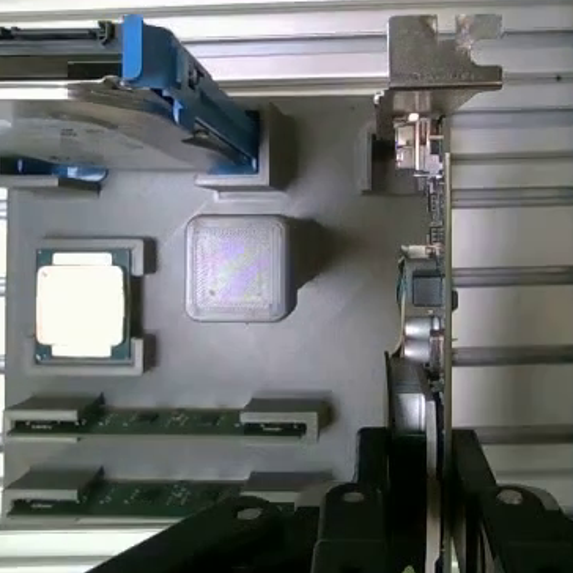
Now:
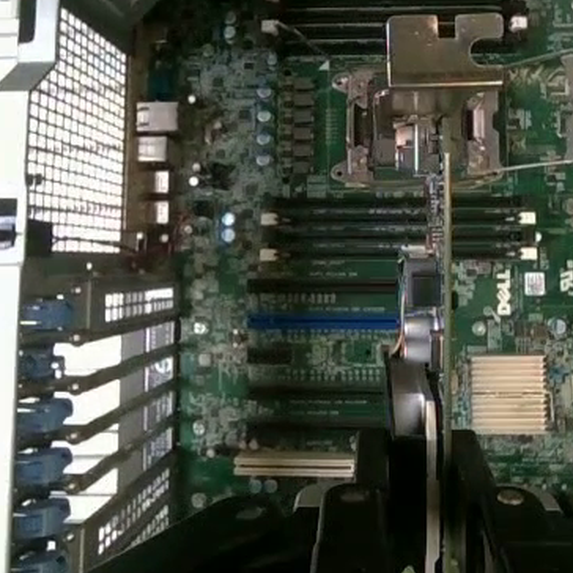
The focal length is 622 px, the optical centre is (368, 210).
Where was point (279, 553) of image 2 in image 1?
on the gripper
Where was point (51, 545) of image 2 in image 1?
out of view
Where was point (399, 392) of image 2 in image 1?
on the gripper
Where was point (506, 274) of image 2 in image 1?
out of view
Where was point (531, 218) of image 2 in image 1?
out of view
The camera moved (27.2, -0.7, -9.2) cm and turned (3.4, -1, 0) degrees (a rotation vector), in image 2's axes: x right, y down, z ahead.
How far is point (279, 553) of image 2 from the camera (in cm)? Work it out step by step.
Same point in image 1: it moves with the camera, so can't triangulate
Depth by eye ≈ 8.7 cm
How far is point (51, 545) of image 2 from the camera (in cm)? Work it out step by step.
Same point in image 1: out of view, so can't triangulate
Depth by eye ≈ 24.0 cm
